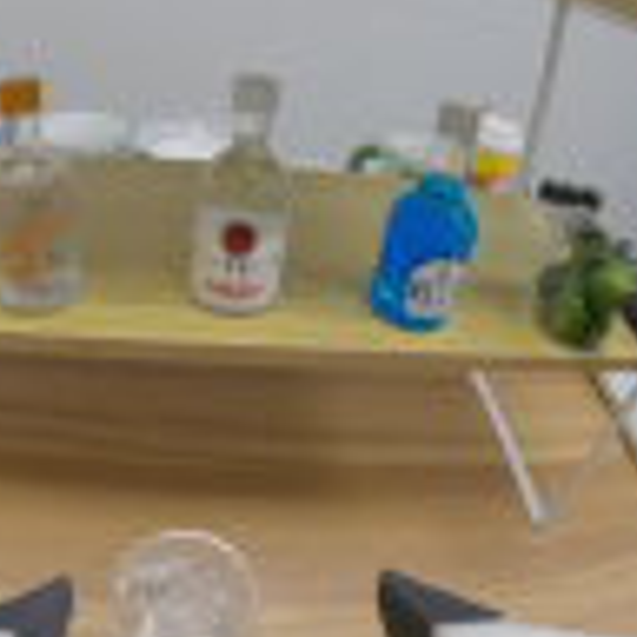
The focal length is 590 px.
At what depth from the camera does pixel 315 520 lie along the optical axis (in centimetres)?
35.9

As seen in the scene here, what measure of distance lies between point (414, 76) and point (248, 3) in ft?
2.152

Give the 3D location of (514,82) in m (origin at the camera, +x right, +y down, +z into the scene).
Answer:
(0.800, -0.902, 2.054)

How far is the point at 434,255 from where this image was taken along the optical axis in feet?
0.788

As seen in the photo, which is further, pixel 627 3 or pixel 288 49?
pixel 288 49

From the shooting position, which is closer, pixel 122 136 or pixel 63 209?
pixel 63 209

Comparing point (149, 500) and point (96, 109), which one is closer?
point (149, 500)

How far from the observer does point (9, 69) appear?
1711 millimetres

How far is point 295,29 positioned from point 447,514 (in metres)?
1.838

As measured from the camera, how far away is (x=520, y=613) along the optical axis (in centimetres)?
32.2

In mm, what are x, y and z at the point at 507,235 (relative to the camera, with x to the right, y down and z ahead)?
(129, -54, 374)

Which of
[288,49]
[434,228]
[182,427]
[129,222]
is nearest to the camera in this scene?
[434,228]

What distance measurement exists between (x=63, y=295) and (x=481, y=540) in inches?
12.05

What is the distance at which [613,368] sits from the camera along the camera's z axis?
11.17 inches

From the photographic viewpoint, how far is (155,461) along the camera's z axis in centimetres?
37.0

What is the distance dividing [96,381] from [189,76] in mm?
1723

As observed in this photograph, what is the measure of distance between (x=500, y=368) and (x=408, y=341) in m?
0.050

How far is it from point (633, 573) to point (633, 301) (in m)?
0.245

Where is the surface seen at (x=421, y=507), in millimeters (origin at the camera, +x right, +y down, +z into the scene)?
(74, 129, 382)

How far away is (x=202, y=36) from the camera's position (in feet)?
5.876

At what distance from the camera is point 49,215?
20.1 centimetres

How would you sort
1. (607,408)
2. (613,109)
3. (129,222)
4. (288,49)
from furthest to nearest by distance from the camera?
(613,109) → (288,49) → (607,408) → (129,222)

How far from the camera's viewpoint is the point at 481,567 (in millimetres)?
349
